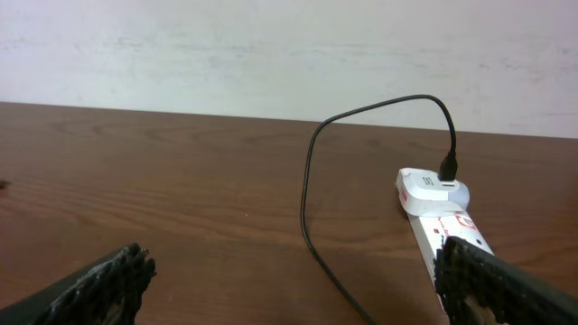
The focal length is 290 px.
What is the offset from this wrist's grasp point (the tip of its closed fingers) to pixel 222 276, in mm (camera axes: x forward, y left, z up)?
(195, 63, -80)

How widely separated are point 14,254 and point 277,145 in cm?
37.0

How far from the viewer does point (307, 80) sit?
57.4cm

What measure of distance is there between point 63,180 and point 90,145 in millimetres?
111

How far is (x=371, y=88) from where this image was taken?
566 millimetres

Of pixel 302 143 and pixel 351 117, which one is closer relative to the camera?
pixel 302 143

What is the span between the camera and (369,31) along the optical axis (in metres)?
0.519

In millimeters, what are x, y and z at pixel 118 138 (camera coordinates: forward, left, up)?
(551, 317, 42)

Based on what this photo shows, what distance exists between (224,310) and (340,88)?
44.7 cm

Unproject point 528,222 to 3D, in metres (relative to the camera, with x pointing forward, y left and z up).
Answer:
(0.358, -0.299, -0.076)

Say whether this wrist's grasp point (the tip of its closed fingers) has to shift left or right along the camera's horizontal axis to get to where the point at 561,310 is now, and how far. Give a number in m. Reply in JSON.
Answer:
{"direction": "right", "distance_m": 0.052}

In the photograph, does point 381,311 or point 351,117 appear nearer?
point 381,311

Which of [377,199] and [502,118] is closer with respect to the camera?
[377,199]

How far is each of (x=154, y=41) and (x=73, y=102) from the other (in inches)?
10.42

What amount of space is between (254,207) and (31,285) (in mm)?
236

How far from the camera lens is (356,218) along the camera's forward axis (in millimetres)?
360

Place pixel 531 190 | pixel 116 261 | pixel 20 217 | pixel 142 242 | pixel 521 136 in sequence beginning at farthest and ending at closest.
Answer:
1. pixel 521 136
2. pixel 531 190
3. pixel 20 217
4. pixel 142 242
5. pixel 116 261

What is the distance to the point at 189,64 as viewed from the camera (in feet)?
1.926

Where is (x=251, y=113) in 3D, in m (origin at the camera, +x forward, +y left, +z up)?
(0.620, 0.073, 0.101)

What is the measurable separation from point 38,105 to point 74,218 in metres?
0.525

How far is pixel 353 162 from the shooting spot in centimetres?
47.4

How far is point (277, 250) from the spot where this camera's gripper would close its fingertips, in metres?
0.231

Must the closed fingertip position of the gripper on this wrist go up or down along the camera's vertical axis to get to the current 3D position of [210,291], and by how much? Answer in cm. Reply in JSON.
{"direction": "down", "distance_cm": 8.8}

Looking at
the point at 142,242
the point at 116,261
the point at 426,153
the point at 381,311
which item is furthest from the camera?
the point at 426,153

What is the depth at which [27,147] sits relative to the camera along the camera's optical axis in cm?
52.2

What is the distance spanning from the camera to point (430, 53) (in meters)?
0.525

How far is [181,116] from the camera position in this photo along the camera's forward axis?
64.1cm
